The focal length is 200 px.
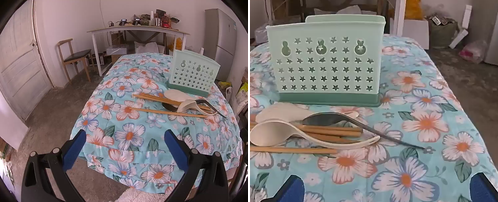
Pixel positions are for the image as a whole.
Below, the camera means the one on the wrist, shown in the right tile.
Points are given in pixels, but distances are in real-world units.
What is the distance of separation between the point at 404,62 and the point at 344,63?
0.632ft

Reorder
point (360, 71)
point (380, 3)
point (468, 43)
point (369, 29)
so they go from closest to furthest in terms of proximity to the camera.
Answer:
point (369, 29)
point (360, 71)
point (380, 3)
point (468, 43)

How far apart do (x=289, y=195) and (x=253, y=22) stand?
247.2 cm

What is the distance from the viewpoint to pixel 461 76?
153.4 cm

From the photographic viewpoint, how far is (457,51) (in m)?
2.016

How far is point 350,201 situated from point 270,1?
180.9cm

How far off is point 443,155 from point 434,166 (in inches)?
0.99

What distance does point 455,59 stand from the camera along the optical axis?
182.9 cm

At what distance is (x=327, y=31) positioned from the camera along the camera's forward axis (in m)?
0.277

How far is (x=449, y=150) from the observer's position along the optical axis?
25.4 cm

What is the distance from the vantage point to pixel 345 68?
0.312 metres

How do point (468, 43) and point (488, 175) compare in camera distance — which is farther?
point (468, 43)

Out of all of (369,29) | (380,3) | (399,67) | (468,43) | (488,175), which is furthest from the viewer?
(468,43)

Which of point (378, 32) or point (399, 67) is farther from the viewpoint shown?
point (399, 67)

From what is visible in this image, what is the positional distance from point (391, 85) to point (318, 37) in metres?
0.167

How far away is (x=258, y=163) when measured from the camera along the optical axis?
0.732ft

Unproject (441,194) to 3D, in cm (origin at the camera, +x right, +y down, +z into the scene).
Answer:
(7.3, 10.1, 19.7)

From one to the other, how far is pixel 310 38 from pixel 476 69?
5.684 feet

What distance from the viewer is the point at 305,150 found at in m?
0.245

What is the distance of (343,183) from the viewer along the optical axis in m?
0.210

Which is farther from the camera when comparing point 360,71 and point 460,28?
point 460,28

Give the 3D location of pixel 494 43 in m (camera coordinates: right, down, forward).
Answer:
(1.124, -0.574, 1.644)

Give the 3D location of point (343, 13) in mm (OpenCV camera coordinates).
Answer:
(-242, -689, 1484)
